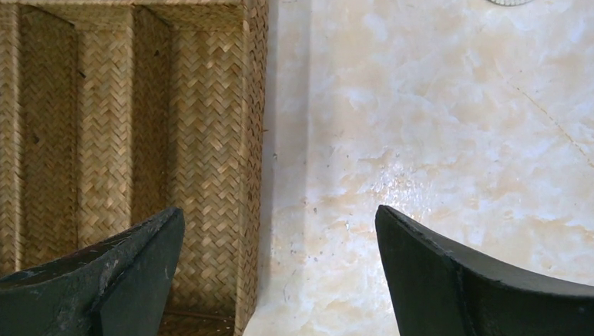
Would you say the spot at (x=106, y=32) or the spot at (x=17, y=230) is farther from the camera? It's the spot at (x=106, y=32).
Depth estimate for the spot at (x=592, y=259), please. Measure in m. It's 0.272 m away.
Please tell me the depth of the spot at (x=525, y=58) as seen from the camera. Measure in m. The depth is 0.264 m.
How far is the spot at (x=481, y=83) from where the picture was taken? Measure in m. 0.268 m.
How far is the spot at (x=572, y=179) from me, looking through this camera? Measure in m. About 0.268 m.
